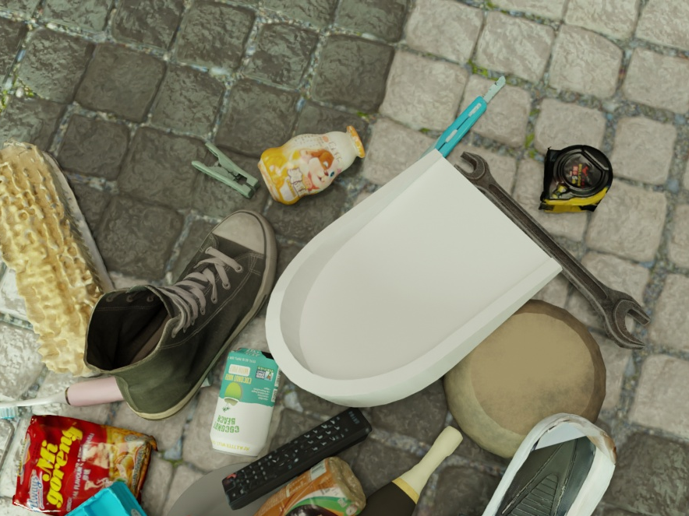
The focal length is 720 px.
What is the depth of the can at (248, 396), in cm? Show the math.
Edge pixels: (256, 349), (233, 454)
Actual span across the line of sight: about 10.6 cm
Apparent span = sqrt((256 - 233)^2 + (454 - 349)^2) = 107 px
Distance = focal length * actual span / apparent span = 720 * 10.6 / 107 = 71.3 cm
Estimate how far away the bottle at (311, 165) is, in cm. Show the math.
Edge pixels: (265, 184), (361, 139)
Actual span across the line of sight: about 11.1 cm
Apparent span = sqrt((361 - 265)^2 + (184 - 139)^2) = 106 px
Distance = focal length * actual span / apparent span = 720 * 11.1 / 106 = 75.4 cm
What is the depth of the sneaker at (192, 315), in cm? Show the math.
Edge pixels: (272, 229), (115, 391)
Actual span across the line of sight: about 21.7 cm
Apparent span = sqrt((272 - 115)^2 + (391 - 229)^2) = 226 px
Distance = focal length * actual span / apparent span = 720 * 21.7 / 226 = 69.1 cm
